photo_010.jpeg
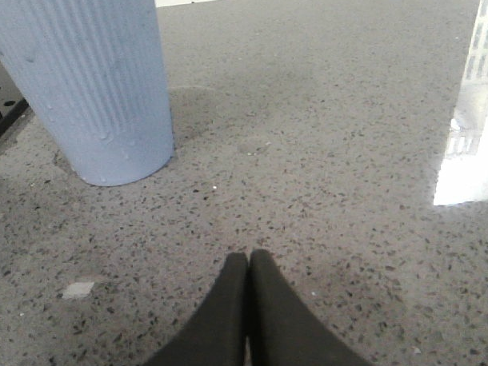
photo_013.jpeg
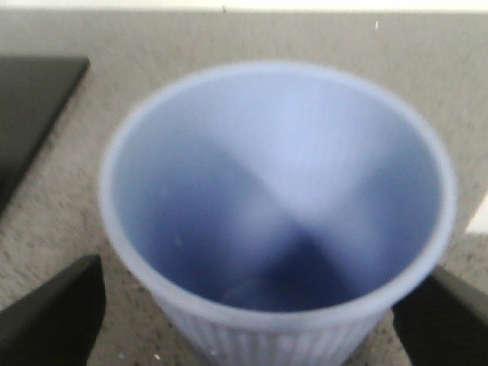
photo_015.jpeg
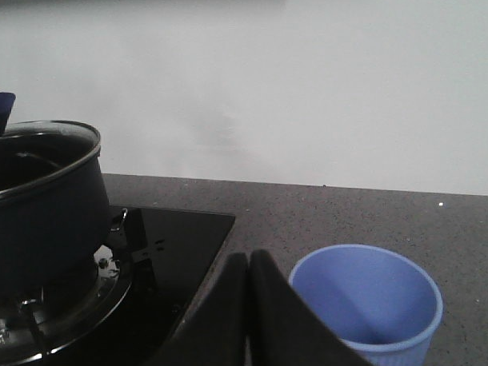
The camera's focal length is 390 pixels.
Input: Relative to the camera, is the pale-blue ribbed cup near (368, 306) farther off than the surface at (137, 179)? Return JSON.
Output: {"value": false}
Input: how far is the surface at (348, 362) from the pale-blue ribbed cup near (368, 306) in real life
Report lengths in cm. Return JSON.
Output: {"value_cm": 21.6}
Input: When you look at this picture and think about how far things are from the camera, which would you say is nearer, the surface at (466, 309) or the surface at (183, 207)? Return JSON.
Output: {"value": "surface at (466, 309)"}
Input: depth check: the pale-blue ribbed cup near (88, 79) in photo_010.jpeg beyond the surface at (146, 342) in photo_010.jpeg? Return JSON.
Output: {"value": true}
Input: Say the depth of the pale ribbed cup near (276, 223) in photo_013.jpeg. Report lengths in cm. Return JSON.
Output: {"value_cm": 15.7}
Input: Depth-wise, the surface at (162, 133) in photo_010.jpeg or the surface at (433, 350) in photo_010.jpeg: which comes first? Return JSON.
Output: {"value": "surface at (433, 350) in photo_010.jpeg"}
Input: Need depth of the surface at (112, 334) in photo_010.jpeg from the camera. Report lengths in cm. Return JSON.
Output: {"value_cm": 14.4}
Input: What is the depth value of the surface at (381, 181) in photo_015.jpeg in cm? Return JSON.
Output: {"value_cm": 53.7}
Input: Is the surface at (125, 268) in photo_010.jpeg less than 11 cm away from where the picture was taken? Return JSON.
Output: {"value": false}
